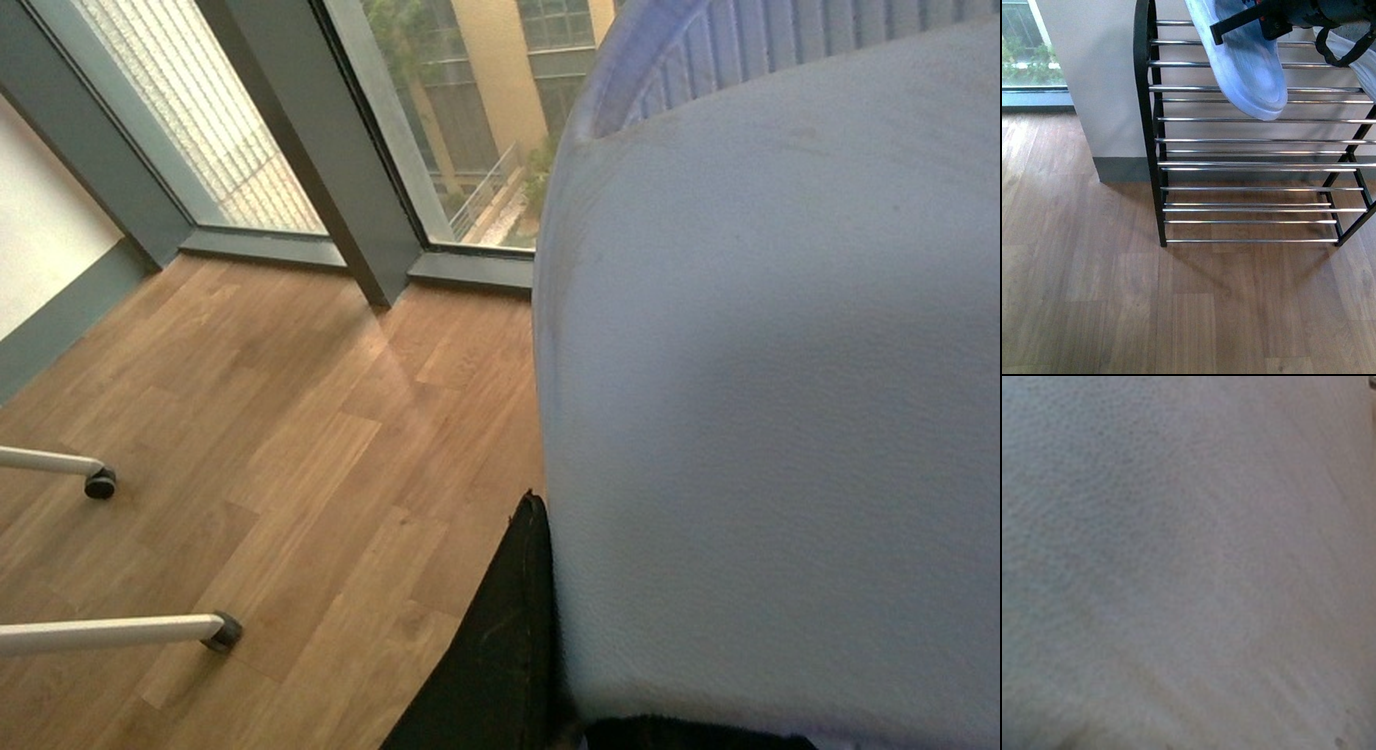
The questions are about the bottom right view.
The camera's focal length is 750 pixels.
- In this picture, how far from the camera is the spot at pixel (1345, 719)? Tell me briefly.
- Roughly 7.4 cm from the viewpoint.
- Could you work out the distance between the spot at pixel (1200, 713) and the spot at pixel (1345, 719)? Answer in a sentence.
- That's roughly 1.9 cm.
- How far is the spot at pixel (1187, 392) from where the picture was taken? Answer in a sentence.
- It's roughly 6.9 cm from the lens.
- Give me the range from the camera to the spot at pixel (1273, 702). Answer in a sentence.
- It's roughly 6.7 cm from the lens.
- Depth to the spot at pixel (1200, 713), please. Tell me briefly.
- Roughly 6.3 cm from the viewpoint.
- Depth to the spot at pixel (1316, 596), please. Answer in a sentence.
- It's about 7.3 cm away.
